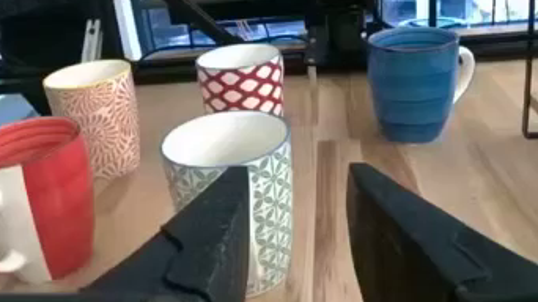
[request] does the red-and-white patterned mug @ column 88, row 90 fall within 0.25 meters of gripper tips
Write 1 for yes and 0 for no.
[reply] 0
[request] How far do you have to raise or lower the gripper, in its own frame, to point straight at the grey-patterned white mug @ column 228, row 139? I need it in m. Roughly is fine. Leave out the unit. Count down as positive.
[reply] 0.10
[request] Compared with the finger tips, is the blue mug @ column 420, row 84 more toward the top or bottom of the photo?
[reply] top
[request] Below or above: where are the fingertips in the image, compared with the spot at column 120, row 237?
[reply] above
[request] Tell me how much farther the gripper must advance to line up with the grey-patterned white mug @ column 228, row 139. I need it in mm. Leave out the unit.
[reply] 239
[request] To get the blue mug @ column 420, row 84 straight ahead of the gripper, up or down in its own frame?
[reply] down
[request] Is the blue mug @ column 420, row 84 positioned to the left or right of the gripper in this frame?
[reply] right
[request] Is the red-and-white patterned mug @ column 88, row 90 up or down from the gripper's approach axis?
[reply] down
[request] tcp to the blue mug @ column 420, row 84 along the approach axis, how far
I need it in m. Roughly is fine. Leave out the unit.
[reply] 0.35
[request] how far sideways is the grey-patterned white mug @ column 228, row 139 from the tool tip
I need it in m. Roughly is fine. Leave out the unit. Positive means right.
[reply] -0.03
